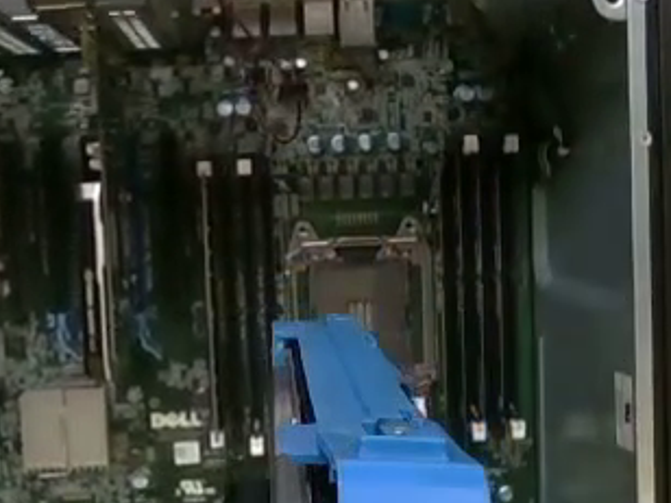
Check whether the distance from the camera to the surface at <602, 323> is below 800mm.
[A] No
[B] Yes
B

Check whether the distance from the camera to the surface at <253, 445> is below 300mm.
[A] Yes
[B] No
B

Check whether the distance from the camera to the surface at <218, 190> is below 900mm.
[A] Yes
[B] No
A

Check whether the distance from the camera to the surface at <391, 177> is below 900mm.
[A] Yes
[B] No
A

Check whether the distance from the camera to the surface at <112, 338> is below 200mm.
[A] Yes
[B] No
B

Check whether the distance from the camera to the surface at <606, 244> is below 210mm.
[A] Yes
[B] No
B

